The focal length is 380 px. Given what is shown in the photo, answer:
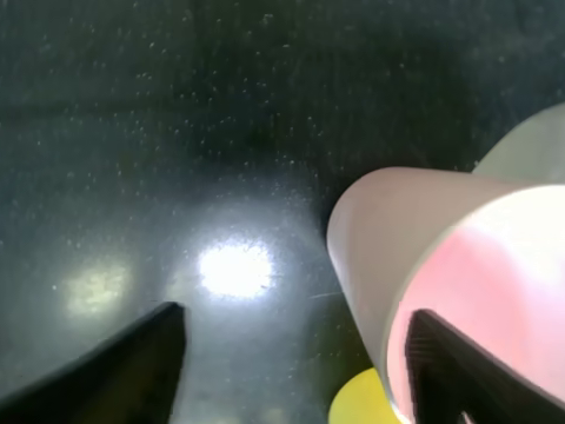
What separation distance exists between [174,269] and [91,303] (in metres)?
0.036

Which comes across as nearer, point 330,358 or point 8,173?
point 8,173

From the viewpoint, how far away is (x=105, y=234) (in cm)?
14.4

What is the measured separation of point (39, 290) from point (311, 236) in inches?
4.31

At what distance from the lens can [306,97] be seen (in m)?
0.153

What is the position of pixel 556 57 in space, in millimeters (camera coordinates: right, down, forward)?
(127, -72, 177)

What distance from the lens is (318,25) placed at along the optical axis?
0.148 m

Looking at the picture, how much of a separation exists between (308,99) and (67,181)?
0.097 m

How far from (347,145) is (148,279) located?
0.099m

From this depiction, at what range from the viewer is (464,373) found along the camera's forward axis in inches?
2.39

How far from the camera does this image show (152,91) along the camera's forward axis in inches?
5.42

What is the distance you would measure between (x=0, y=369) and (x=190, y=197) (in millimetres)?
100

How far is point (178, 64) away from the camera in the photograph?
0.453 feet

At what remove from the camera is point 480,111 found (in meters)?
0.174

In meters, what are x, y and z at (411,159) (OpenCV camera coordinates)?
(0.057, -0.023, 0.171)

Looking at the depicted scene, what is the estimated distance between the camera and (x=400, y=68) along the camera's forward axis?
0.160m

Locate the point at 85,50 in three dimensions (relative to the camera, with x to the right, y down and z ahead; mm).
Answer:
(-68, -56, 129)

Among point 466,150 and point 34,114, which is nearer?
point 34,114

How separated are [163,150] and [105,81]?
0.099 ft

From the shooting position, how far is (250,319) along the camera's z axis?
0.169m
